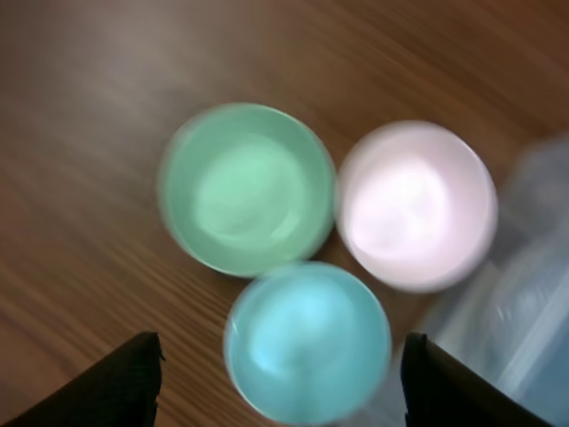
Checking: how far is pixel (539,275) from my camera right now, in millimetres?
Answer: Roughly 331 millimetres
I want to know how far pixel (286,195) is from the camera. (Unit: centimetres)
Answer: Roughly 31.7 centimetres
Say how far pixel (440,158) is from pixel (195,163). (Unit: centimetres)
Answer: Roughly 18.9 centimetres
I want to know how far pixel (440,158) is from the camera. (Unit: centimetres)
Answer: Roughly 28.7 centimetres
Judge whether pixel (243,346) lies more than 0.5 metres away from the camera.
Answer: Nope
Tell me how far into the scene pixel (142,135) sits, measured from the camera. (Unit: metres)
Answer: Roughly 0.307 metres
